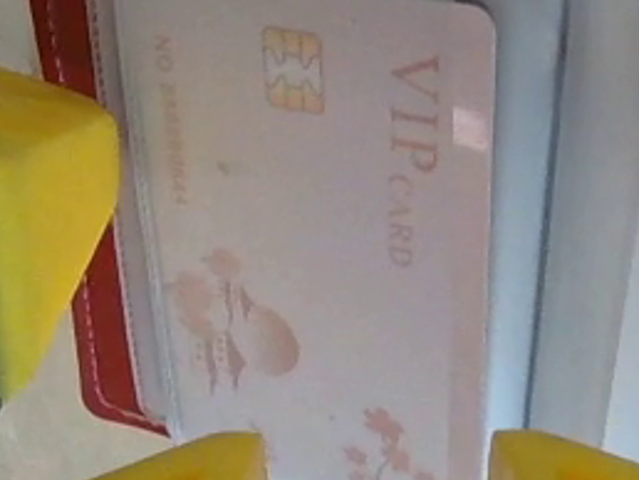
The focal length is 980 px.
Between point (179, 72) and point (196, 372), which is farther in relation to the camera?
point (196, 372)

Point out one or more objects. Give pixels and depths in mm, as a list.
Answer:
- pale credit card (323, 236): 140 mm

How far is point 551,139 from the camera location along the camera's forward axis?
116mm

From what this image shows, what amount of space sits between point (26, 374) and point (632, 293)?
0.076 meters

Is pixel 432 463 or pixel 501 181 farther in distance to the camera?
pixel 432 463

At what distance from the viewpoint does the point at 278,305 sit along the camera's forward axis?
5.95 inches

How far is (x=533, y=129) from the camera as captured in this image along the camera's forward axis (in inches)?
4.58

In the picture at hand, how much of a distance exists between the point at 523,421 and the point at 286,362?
0.038 meters

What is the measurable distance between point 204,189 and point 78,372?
0.075m

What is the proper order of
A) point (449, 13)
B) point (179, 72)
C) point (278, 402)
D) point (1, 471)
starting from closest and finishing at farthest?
1. point (449, 13)
2. point (179, 72)
3. point (278, 402)
4. point (1, 471)

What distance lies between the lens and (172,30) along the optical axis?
13.5 centimetres

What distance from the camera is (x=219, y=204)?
147 millimetres

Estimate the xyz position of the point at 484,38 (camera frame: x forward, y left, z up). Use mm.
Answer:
(114, -20, 24)

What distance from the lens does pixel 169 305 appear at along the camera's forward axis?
164 millimetres

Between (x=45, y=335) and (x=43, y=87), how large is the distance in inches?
1.46

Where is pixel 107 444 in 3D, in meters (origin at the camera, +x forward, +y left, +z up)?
(0.213, 0.044, -0.042)

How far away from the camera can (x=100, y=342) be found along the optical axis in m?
0.181

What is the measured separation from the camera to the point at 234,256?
151 millimetres
